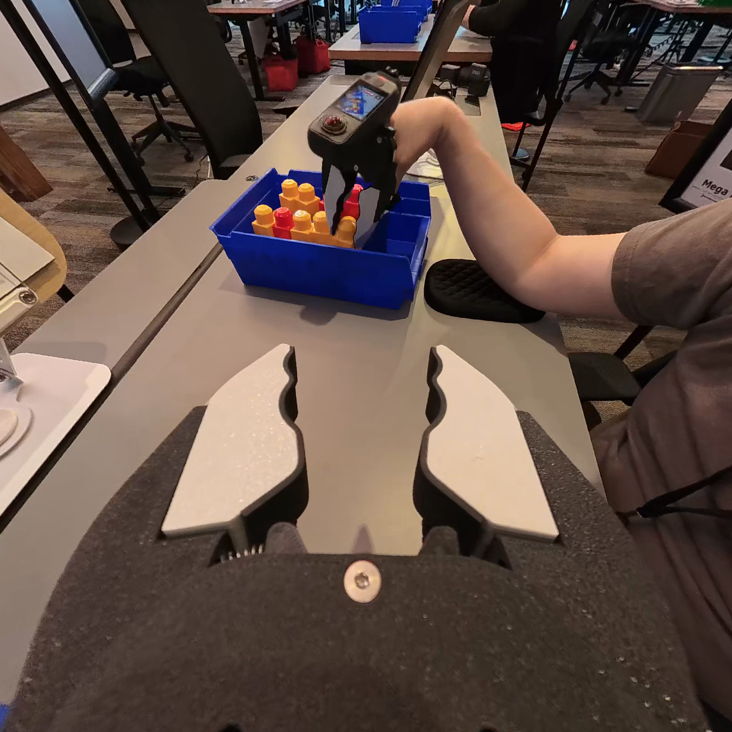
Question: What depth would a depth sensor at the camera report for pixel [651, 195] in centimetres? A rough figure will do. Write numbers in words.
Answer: two hundred fourteen centimetres

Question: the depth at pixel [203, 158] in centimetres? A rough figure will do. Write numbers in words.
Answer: two hundred fifty-four centimetres

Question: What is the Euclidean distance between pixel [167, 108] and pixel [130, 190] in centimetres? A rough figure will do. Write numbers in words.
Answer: one hundred ninety-three centimetres

